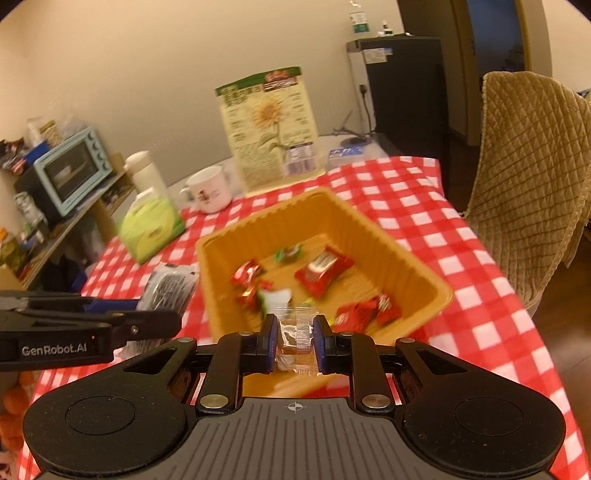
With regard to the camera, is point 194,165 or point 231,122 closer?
point 231,122

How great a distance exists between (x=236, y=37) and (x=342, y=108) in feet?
1.89

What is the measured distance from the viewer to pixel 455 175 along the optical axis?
1875 mm

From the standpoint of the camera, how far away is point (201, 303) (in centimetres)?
38.7

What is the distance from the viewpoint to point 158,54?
893 mm

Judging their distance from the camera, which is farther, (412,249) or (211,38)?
(211,38)

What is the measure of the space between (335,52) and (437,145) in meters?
0.58

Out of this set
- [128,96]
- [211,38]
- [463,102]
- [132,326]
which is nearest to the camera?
[132,326]

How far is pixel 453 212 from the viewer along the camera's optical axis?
39.8cm

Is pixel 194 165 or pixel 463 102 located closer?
pixel 194 165

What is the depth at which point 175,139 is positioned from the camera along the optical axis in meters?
1.18

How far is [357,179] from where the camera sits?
53.4 cm

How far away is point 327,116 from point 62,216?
4.176 feet

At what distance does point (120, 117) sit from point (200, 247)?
1.22m

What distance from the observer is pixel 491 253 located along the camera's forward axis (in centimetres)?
70.4

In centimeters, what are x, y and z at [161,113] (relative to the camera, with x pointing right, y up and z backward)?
(-63.5, 67.7, -108.7)

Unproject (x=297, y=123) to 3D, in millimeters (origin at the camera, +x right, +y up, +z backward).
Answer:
(5, 286, -550)

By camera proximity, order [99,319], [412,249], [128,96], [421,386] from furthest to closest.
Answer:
[128,96], [412,249], [99,319], [421,386]

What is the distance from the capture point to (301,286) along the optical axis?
1.195ft

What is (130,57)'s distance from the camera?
873 mm

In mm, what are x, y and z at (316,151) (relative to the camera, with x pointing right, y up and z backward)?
(46, 226, -572)

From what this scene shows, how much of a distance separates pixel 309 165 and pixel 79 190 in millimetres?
1131

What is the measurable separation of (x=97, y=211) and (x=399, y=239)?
50.46 inches
